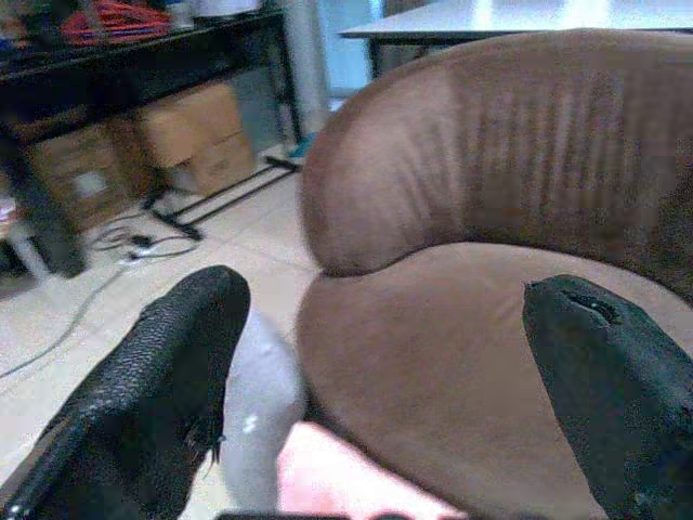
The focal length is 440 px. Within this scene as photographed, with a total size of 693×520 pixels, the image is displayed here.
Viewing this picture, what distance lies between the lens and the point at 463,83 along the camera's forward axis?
2.636 feet

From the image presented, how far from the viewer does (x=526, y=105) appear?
773 mm

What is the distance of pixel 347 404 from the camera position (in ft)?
2.03

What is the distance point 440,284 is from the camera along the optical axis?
75.7 centimetres

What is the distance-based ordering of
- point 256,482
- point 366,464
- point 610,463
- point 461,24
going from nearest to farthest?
point 610,463
point 366,464
point 256,482
point 461,24

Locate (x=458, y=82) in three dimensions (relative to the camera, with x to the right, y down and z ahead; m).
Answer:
(0.199, -0.326, 0.806)

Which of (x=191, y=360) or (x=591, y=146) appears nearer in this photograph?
(x=191, y=360)

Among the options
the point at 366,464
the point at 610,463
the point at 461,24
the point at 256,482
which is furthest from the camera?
the point at 461,24

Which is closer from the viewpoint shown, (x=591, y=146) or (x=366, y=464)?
(x=366, y=464)

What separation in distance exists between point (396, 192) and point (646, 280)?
0.45m

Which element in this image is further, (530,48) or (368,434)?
(530,48)

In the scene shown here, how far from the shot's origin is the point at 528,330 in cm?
10.3

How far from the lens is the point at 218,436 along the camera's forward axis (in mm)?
86

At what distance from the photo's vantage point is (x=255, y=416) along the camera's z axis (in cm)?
65.7

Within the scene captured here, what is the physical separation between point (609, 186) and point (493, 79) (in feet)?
0.90

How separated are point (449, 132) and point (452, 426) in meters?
0.52

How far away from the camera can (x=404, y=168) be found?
80.5 centimetres

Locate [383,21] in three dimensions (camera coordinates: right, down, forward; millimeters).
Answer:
(90, -638, 1169)

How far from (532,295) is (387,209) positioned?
0.71 meters

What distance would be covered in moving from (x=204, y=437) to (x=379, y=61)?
1.19 meters

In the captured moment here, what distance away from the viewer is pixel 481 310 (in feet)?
2.23

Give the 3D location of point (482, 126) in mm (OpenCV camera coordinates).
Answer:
(241, -244, 800)

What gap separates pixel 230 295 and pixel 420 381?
1.777ft
